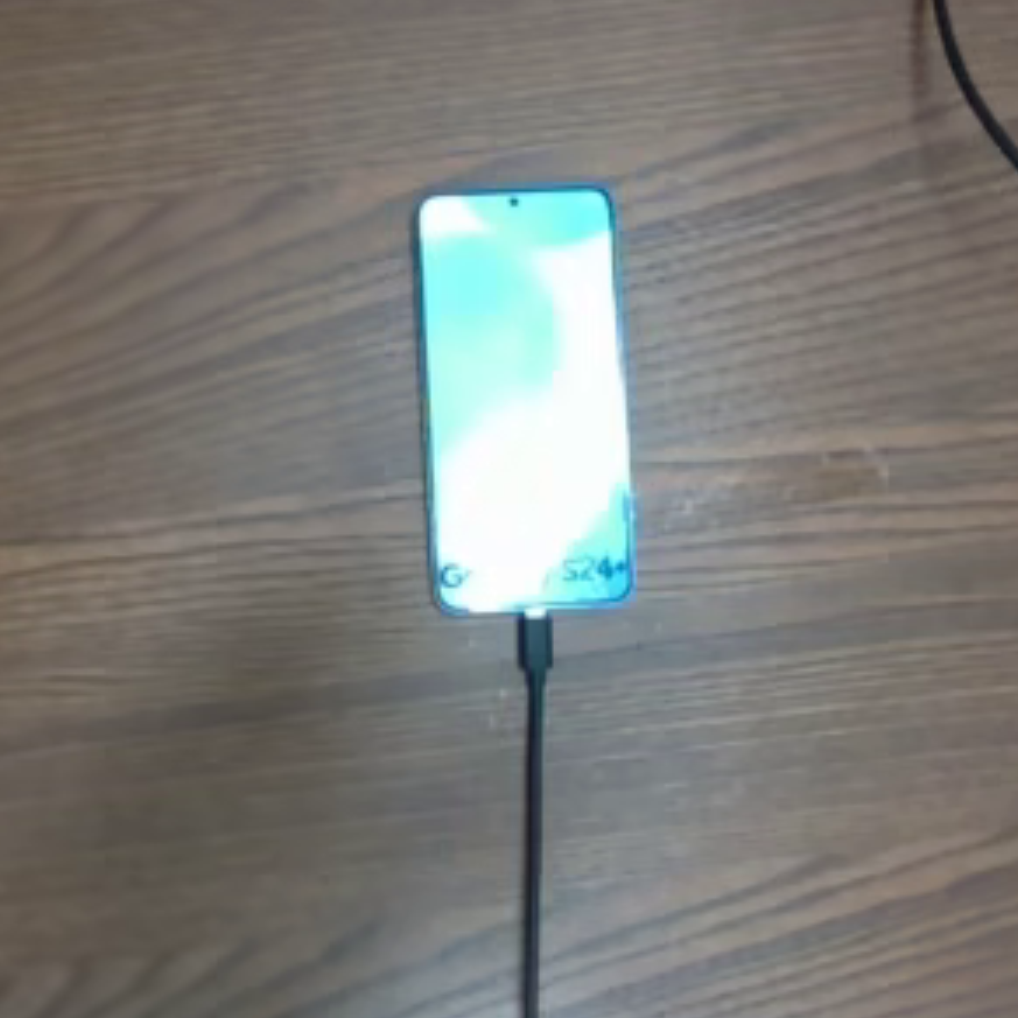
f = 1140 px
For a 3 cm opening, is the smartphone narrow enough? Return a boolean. false
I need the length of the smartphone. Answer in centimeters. 15.7 cm
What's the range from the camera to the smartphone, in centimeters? 42.5 cm
